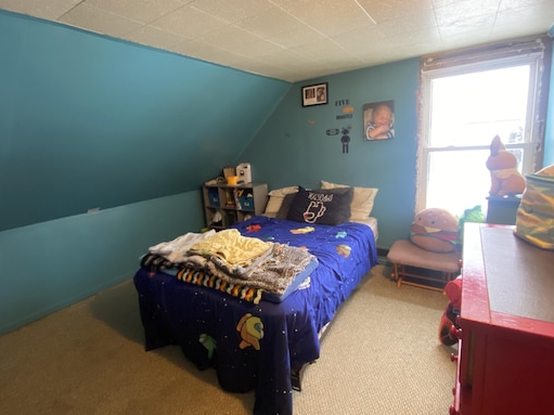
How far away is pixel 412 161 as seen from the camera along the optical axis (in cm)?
282

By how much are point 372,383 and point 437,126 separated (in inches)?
91.5

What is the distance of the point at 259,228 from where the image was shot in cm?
285

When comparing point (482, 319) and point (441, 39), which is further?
point (441, 39)

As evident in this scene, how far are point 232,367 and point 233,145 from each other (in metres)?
2.71

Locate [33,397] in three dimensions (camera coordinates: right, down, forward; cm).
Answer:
(-145, 112, 175)

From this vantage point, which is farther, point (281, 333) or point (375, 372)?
point (375, 372)

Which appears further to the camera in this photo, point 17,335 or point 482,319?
point 17,335

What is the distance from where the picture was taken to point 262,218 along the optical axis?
3144 mm

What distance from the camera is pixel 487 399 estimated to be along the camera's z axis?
0.68 meters

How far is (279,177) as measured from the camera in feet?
12.1

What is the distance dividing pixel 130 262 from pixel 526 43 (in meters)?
4.24

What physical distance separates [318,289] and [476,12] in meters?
1.93

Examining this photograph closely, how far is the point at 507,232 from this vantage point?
1258 millimetres

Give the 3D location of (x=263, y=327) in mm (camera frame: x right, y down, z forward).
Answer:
(-64, 594, 1434)

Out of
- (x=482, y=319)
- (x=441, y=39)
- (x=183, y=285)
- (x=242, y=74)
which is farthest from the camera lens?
(x=242, y=74)

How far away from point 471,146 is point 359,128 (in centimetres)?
104

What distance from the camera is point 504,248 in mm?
1085

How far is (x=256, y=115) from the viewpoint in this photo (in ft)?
11.2

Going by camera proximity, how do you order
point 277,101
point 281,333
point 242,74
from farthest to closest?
1. point 277,101
2. point 242,74
3. point 281,333

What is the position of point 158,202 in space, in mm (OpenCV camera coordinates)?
(-1449, -76, 3507)

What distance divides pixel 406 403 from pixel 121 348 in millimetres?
1890

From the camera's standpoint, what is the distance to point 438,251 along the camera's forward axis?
8.64 ft
